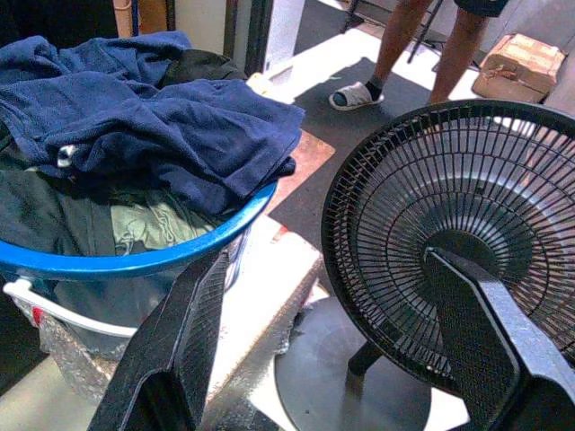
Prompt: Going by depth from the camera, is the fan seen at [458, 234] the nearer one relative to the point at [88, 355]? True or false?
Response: true

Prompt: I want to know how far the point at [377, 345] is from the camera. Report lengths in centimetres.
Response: 49.6 cm

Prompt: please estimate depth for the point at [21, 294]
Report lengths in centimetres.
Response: 26.4 cm

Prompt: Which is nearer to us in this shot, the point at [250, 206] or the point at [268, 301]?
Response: the point at [250, 206]

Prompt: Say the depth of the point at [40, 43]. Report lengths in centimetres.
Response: 35.6 cm

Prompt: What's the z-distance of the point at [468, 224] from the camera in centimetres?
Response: 38.1 cm

